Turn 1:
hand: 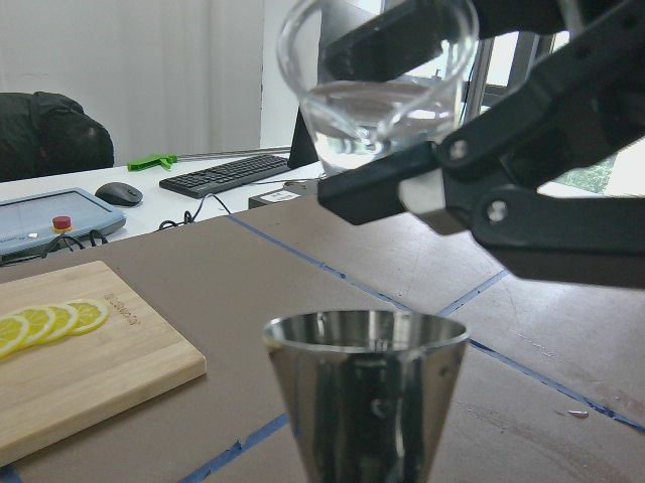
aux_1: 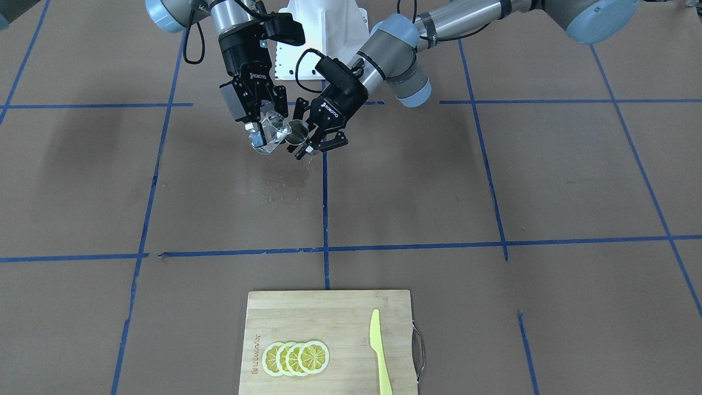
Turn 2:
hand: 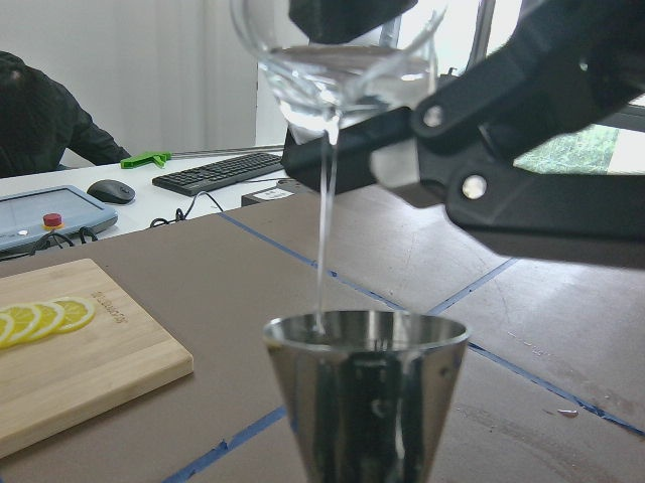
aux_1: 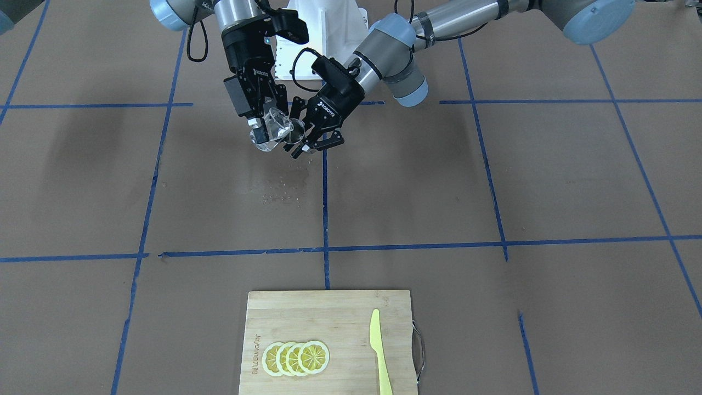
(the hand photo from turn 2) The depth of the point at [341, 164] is 165 mm.
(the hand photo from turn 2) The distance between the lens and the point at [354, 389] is 109 mm.
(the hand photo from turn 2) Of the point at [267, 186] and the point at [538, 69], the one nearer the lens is the point at [538, 69].
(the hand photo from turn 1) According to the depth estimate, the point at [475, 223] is 106 mm from the camera.
